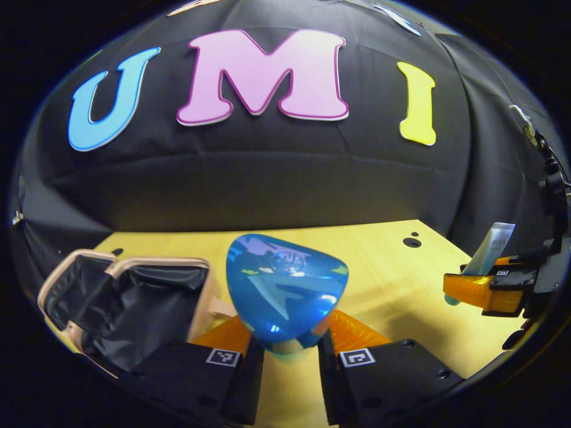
Seen from the camera, the glossy blue bottle seen at <285, 291> lies at a depth of 6cm.
The spot at pixel <137, 171> has a depth from the camera of 36cm.
The real-world distance between the glossy blue bottle seen at <285, 291> and the wooden table seen at <388, 285> is approximately 38cm.
The additional distance from the camera to the spot at pixel <258, 198>, beyond the wooden table seen at <388, 285>, is 12cm.
